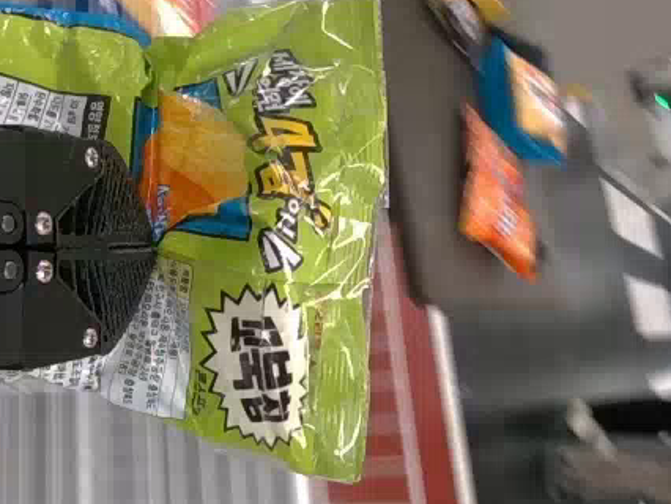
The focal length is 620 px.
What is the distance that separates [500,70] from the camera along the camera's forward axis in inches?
54.97

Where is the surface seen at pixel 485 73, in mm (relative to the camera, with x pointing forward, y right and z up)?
(1417, 348, 415)

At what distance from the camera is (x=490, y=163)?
1253 mm

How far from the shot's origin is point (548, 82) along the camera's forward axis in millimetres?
1461

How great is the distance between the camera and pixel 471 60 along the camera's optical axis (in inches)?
55.89

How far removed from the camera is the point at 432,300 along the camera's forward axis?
1.03 metres

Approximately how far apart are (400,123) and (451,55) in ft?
1.14

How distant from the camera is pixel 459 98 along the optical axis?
131.7 cm

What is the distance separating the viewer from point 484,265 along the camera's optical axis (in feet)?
3.95

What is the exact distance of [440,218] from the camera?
111.2cm

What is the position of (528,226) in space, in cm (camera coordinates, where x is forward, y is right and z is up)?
(127.4, 40.1, 5.4)

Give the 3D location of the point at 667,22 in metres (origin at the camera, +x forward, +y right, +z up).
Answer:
(1.689, 0.932, 0.647)

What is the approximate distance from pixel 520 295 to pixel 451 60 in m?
0.53

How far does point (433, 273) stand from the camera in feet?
3.44

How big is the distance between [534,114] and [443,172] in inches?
13.78
